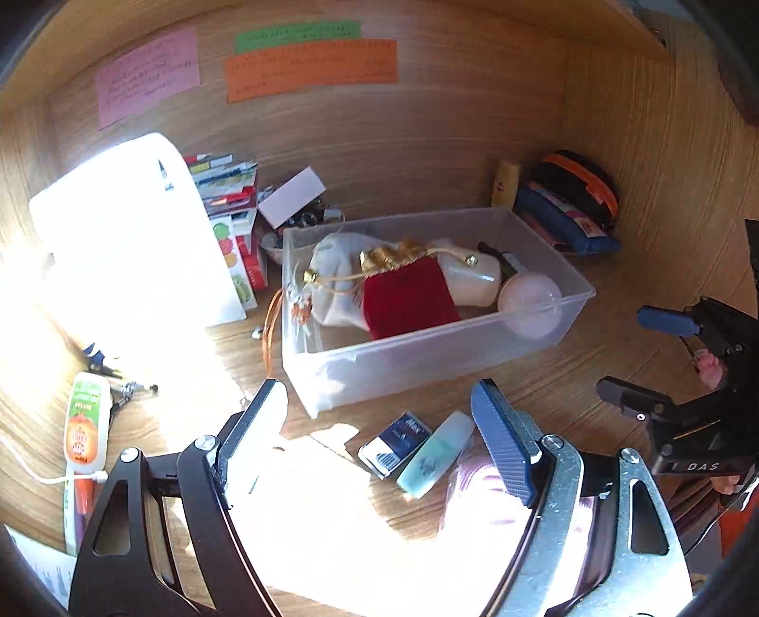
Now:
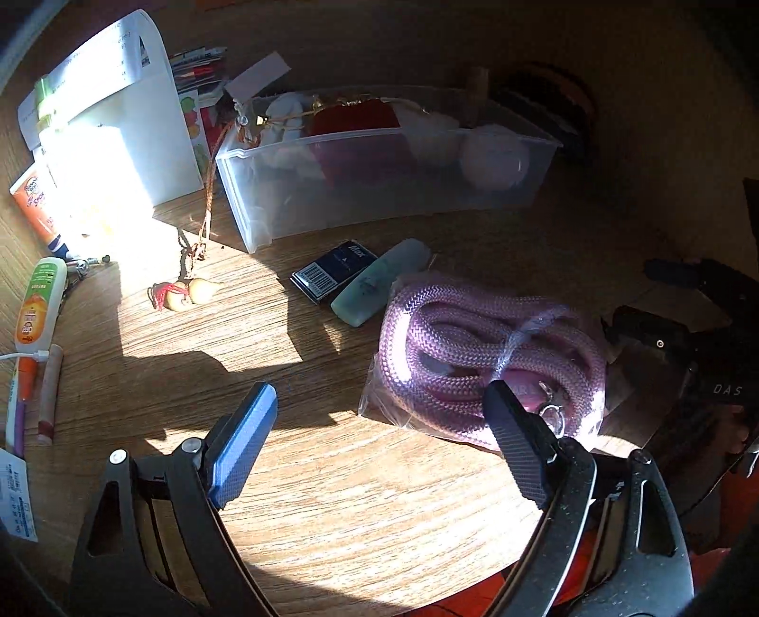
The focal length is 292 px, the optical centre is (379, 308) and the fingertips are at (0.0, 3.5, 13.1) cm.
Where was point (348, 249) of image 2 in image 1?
[405, 425]
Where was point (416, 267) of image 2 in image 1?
[466, 443]
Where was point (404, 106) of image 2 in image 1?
[449, 256]
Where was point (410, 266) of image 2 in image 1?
[460, 442]
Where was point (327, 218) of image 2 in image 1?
[383, 390]
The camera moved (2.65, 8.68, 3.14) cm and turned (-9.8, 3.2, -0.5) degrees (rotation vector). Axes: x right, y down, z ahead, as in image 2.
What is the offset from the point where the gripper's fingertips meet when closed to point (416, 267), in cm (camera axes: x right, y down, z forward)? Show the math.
Same point in image 1: (466, 443)
Lens distortion: too large to triangulate
Depth ≈ 16.9 cm
Right of the camera = (x - centre x) * depth / focal length = (416 - 379) * 16.9 / 292 = 2.1 cm
Down from the camera = (y - centre y) * depth / focal length = (267 - 308) * 16.9 / 292 = -2.4 cm
Offset = (right, down, depth) - fingertips = (2.1, -2.4, 16.9) - (0.0, 3.5, 13.1) = (2.1, -5.9, 3.8) cm
Between the fingers? no
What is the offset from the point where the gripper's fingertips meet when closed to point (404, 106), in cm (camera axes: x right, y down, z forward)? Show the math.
Same point in image 1: (449, 256)
Lens distortion: too large to triangulate
Depth ≈ 20.4 cm
Right of the camera ≈ 2.1 cm
Down from the camera ≈ -17.1 cm
Offset = (right, down, depth) - fingertips = (2.1, -17.1, 20.4) - (0.0, 3.5, 13.1) = (2.1, -20.6, 7.3) cm
Between the fingers? no
